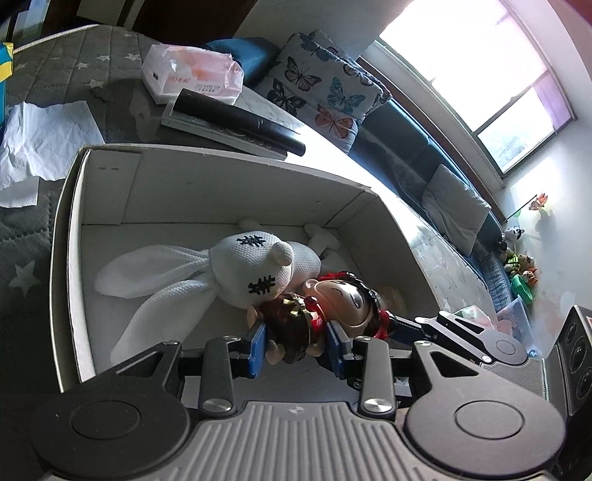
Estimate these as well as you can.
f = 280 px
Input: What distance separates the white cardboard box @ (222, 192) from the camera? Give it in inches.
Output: ~7.4 in
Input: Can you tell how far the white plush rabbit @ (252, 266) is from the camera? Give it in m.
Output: ~0.159 m
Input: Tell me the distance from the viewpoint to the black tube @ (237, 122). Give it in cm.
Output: ~26.8 cm
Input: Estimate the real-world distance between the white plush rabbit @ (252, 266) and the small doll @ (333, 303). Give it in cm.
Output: ~5.4 cm
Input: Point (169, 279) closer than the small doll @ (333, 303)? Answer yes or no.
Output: yes
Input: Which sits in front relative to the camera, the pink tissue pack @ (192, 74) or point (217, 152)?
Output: point (217, 152)
